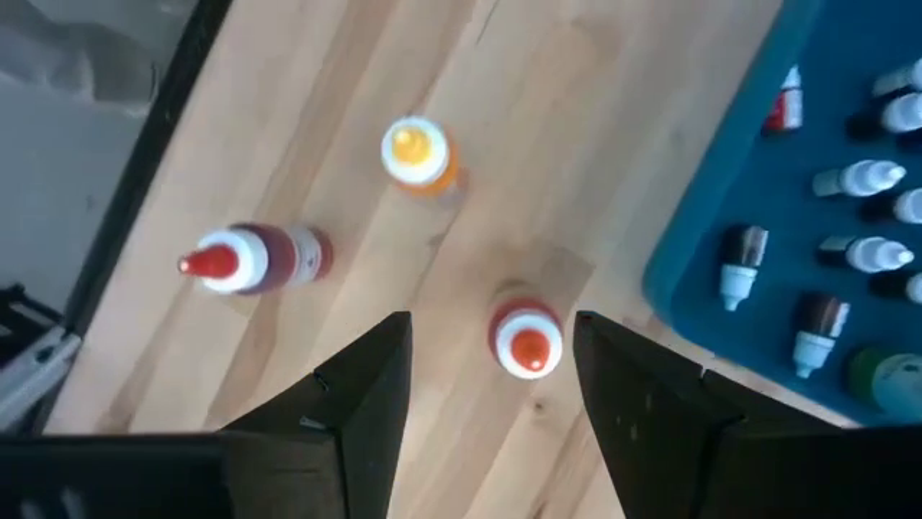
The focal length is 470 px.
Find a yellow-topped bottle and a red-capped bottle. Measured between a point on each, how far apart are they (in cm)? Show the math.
Yellow-topped bottle: pixel (415, 153), depth ≈ 18.9 cm
Red-capped bottle: pixel (252, 258), depth ≈ 20.2 cm
Gap across the image ≈ 8.3 cm
Depth gap = 20.2 - 18.9 = 1.3 cm
Distance = sqrt(gap across the image^2 + depth gap^2) = sqrt(8.3^2 + 1.3^2) = 8.4 cm
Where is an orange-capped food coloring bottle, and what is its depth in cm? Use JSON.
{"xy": [526, 339], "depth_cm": 18.7}
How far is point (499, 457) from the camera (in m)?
0.291
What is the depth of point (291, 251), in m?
0.233
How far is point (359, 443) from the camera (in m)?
0.066
